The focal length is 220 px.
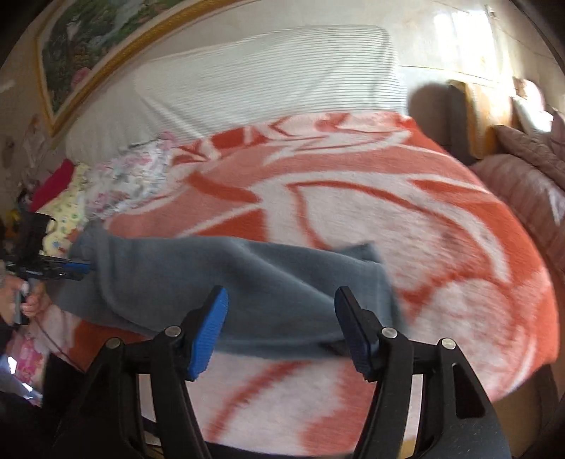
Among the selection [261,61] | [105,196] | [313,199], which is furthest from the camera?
[105,196]

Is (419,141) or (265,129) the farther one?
(265,129)

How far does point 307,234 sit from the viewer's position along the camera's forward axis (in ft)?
0.949

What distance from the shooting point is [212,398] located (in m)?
0.157

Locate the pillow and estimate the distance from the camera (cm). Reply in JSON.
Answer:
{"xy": [268, 78], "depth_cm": 53.9}

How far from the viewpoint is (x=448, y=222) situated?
0.230 m

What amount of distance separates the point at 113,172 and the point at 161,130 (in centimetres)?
23.3

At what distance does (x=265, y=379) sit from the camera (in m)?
0.165

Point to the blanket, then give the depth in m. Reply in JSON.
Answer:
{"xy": [441, 226], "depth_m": 0.231}

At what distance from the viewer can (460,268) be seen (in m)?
0.180

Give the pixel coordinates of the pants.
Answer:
(226, 282)

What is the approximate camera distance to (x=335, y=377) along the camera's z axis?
152 millimetres

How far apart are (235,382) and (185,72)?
2.581 ft

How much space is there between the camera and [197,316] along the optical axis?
84mm

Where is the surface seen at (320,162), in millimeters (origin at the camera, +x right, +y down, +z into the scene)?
(80, -141, 417)

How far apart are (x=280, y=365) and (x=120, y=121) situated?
0.892m

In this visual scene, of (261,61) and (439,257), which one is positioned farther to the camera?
(261,61)

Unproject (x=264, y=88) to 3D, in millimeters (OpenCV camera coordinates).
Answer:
(-48, -443, 556)

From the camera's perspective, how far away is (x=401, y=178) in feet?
1.057

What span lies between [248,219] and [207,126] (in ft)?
1.511
